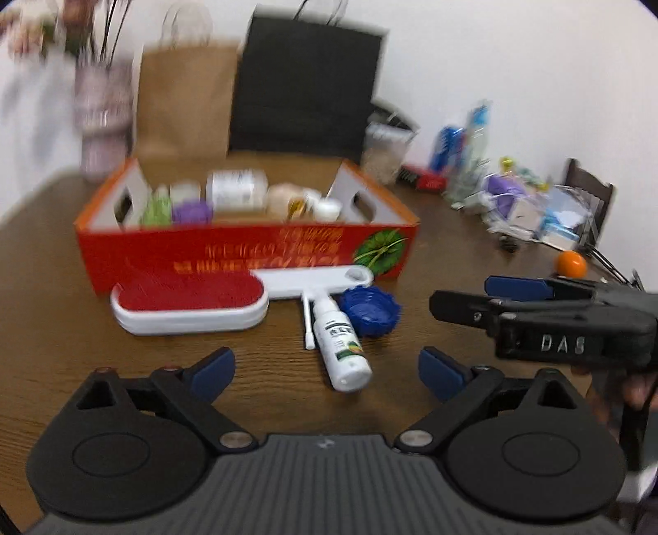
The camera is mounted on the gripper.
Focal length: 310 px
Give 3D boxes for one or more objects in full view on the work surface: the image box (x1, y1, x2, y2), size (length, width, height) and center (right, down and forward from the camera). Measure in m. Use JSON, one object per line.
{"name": "white bottle", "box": [313, 292, 372, 392], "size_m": [0.082, 0.026, 0.029], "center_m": [0.003, 0.058, 0.229]}

